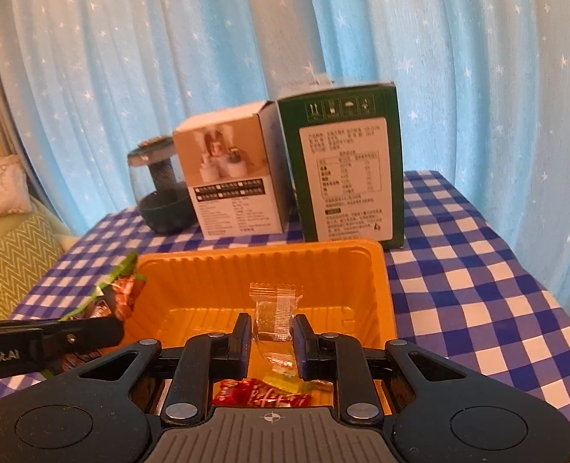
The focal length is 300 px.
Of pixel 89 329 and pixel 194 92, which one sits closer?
pixel 89 329

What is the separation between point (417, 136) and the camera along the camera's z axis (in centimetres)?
56.5

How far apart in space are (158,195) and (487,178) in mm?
686

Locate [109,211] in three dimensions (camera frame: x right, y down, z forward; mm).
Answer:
(-672, -86, 1051)

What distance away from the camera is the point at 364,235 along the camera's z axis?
36.9 cm

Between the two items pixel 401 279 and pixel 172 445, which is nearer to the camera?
pixel 172 445

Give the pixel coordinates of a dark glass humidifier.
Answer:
[160,192]

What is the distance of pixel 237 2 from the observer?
55.8cm

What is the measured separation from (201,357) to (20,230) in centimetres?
130.6

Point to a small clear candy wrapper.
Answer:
[276,313]

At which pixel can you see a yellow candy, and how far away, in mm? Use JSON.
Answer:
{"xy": [284, 377], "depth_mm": 241}

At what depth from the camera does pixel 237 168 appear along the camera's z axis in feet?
1.387

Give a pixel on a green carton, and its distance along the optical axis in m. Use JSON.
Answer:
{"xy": [347, 164], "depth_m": 0.327}

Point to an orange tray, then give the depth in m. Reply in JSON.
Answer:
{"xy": [382, 287], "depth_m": 0.236}

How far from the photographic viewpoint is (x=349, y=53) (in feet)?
1.834

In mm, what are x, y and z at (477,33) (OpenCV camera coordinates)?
(398, -411, 445)

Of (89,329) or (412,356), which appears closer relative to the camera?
(412,356)

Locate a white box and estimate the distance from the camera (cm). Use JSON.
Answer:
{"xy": [230, 177], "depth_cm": 43.1}

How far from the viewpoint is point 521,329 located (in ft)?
0.746

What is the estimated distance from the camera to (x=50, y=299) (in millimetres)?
408

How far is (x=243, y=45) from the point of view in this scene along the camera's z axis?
2.047 ft

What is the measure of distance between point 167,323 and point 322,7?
0.622 metres

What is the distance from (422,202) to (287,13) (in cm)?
41.1
